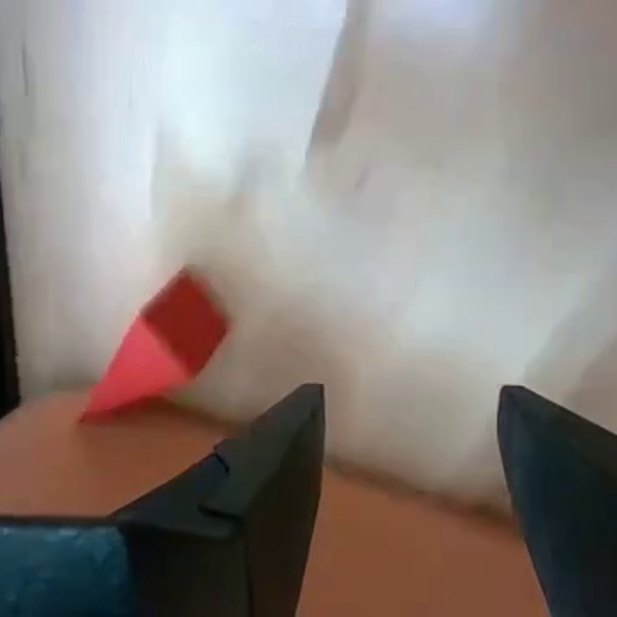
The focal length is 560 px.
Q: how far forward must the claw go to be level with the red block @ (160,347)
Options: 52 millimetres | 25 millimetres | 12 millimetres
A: 52 millimetres
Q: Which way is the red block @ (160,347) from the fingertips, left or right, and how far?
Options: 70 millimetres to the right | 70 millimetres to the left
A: 70 millimetres to the left
